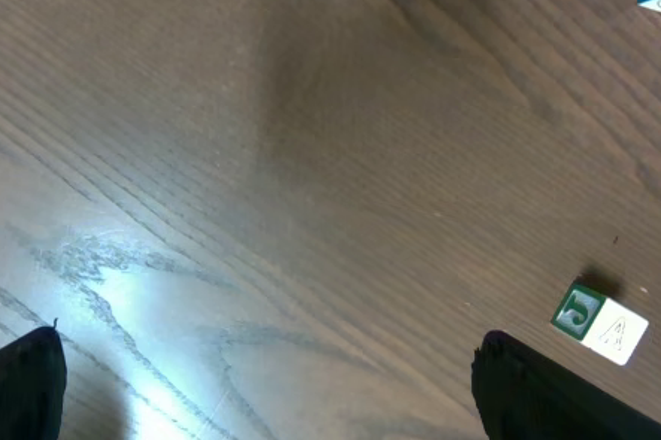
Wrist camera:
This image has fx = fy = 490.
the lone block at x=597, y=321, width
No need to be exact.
3 centimetres
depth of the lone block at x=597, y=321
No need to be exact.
27 centimetres
